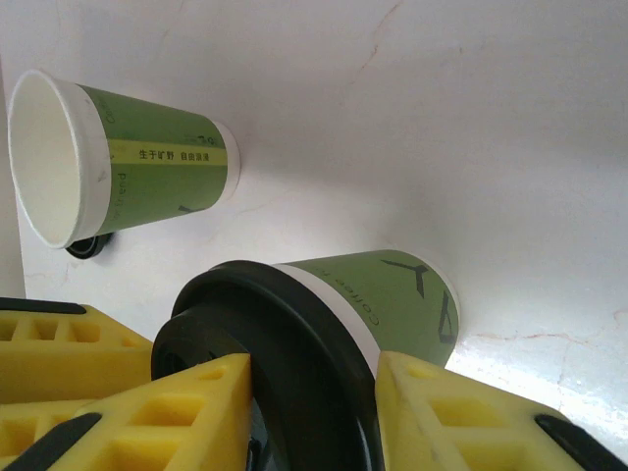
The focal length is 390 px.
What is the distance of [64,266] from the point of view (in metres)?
0.469

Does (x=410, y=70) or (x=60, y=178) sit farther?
(x=60, y=178)

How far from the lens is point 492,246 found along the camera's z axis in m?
0.174

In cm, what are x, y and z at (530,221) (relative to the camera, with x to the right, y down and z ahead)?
(9.3, -0.6, 16.4)

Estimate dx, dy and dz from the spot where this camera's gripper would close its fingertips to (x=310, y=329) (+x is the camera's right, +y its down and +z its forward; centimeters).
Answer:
(-0.2, -1.1, 0.1)

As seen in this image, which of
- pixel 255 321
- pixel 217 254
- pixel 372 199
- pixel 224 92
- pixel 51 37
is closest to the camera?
pixel 255 321

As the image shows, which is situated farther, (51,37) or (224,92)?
(51,37)

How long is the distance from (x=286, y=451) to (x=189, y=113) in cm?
21.5

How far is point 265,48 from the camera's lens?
0.774ft

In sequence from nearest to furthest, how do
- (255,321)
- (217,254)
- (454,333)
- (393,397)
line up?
(393,397)
(255,321)
(454,333)
(217,254)

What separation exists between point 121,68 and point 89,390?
298 millimetres

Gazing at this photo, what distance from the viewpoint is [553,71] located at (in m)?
0.151

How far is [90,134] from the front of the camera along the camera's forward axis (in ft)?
0.569

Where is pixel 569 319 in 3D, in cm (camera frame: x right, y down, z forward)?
(10.8, 3.5, 16.0)

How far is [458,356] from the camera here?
7.51 inches

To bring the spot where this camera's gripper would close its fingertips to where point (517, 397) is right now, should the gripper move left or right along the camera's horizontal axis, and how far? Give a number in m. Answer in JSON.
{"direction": "right", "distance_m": 0.036}

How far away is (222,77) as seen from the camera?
262 mm

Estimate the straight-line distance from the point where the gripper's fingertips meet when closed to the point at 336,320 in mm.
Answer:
14

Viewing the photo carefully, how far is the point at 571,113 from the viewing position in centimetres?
15.0

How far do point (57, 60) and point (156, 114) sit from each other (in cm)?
28.8

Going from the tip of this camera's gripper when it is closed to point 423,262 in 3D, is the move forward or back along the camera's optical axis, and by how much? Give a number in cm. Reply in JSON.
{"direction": "forward", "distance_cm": 9.2}

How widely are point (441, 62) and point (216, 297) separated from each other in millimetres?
146

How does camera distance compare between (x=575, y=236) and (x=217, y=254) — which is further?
(x=217, y=254)

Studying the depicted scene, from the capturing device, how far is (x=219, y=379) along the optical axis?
7.8cm

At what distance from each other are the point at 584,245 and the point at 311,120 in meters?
0.148

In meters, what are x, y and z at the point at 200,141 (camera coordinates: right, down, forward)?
(-0.067, -0.057, 0.232)
